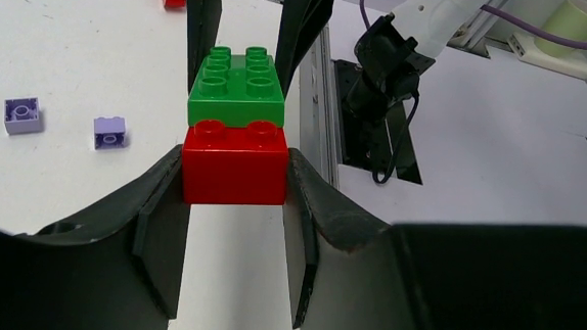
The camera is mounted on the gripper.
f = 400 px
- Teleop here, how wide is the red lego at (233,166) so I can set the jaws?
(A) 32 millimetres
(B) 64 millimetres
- A
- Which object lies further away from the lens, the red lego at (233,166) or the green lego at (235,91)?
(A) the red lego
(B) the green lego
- B
